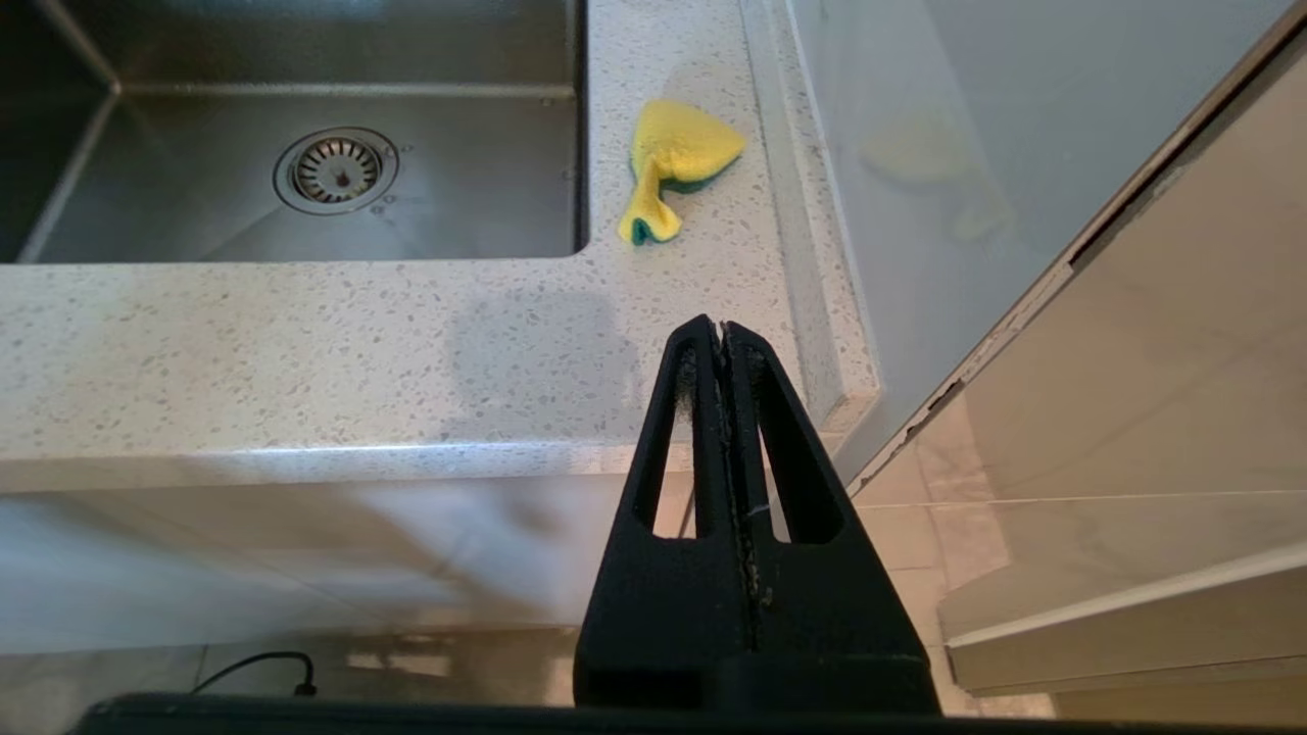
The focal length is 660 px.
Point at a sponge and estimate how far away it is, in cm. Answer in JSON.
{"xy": [687, 144], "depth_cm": 35.6}
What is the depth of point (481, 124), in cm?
67.6
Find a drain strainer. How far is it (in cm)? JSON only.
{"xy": [338, 166], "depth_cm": 64.0}
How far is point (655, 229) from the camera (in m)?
0.33
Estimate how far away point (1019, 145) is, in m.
0.17
